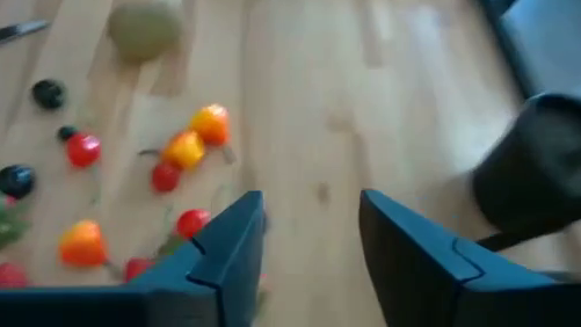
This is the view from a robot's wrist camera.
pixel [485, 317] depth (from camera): 0.053 m
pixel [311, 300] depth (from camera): 0.290 m
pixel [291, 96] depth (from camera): 0.381 m
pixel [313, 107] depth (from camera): 0.382 m
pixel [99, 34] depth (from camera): 0.357 m
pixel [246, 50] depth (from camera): 0.395 m
